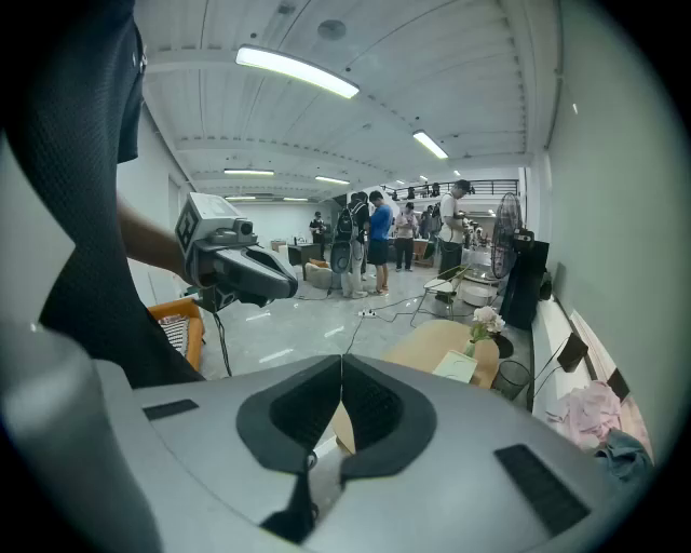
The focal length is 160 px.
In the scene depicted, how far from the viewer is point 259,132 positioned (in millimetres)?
2156

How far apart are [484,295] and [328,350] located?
2.276 metres

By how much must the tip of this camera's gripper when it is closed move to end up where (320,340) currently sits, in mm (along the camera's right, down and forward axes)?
(-226, 617, 1480)

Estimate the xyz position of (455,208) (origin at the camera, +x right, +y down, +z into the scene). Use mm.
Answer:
(1475, -869, 1819)

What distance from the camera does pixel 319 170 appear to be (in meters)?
4.162

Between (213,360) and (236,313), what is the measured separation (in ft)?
3.121

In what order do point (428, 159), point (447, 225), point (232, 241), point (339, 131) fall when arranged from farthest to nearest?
point (428, 159)
point (339, 131)
point (447, 225)
point (232, 241)

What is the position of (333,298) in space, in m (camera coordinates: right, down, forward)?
(-0.158, 0.375, 2.556)

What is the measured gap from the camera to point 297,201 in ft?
18.070

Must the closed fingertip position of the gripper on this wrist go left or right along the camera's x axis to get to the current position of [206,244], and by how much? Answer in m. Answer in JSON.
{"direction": "left", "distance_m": 0.161}

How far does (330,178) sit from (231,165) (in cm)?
271.5

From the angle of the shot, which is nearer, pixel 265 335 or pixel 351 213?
pixel 265 335

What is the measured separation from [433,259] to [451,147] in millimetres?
2794

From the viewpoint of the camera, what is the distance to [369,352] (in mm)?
1395

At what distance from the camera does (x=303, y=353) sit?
4.609ft

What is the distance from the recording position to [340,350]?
144.6 cm

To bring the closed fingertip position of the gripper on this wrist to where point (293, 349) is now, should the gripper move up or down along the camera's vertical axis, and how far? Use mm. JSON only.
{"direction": "down", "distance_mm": 668}

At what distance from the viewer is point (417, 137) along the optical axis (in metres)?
2.008

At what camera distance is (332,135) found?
8.360 ft

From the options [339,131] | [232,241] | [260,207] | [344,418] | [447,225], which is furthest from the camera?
[260,207]

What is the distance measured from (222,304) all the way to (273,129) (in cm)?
340.2

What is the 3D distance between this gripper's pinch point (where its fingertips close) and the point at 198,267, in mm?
191

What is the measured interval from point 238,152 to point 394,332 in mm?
4423

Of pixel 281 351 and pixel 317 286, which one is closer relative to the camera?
pixel 281 351

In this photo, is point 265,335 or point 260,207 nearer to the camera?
point 265,335

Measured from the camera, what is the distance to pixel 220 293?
0.195 meters

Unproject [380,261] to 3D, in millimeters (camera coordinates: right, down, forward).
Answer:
(601, -209, 2569)
